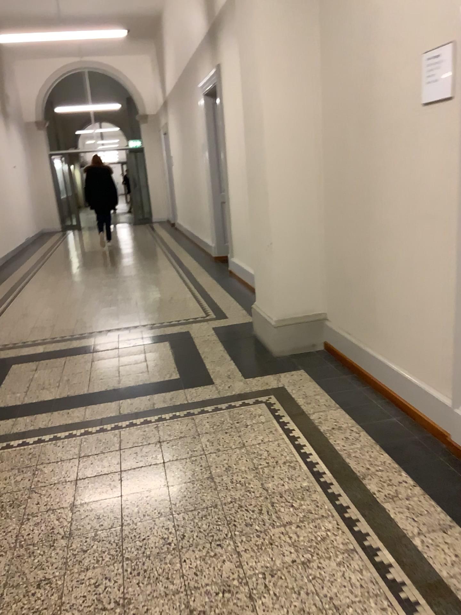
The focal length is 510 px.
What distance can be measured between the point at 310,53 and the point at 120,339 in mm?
2552

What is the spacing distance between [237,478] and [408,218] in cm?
147

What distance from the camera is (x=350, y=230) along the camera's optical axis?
3158 mm

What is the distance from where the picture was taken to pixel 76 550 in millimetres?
1895

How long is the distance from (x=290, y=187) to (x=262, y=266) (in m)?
0.57

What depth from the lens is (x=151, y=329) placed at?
4387mm

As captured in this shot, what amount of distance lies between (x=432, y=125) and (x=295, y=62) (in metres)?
1.36

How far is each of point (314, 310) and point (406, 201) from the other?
138 cm

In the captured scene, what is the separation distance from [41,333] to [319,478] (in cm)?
307

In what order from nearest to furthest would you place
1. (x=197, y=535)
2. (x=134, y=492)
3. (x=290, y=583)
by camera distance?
(x=290, y=583) → (x=197, y=535) → (x=134, y=492)

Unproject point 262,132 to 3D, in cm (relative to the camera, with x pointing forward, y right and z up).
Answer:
(339, 21, 112)

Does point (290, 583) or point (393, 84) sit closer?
point (290, 583)

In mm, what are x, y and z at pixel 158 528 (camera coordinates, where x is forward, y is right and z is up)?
(1973, -274, -879)

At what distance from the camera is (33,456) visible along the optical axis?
2598 millimetres

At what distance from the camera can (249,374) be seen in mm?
3363

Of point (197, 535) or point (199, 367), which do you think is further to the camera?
point (199, 367)

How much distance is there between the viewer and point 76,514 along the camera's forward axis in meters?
2.10

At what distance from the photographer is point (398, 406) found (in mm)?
2756

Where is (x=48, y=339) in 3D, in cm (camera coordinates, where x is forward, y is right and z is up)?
(433, -154, -32)

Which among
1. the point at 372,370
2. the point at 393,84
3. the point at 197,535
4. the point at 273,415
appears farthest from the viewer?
the point at 372,370

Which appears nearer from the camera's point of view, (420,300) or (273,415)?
(420,300)

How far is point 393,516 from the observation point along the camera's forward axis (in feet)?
6.26

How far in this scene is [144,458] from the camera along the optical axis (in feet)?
8.13
